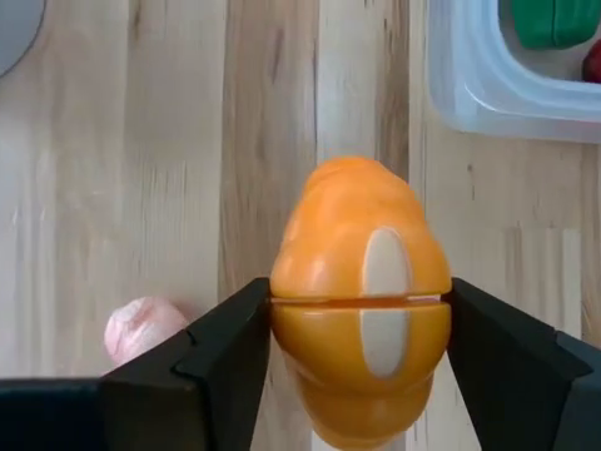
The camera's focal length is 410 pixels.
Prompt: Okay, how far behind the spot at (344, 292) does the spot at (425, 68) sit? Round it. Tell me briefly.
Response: Depth difference is 4 inches.

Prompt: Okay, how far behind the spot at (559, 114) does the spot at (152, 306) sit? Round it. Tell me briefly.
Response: Depth difference is 2 inches.

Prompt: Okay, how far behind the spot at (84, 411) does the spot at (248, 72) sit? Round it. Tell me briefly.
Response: Depth difference is 6 inches.

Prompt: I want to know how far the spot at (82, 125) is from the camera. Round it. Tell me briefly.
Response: 7 inches or so.

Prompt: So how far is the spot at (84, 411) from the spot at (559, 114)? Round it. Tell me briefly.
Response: Around 5 inches.

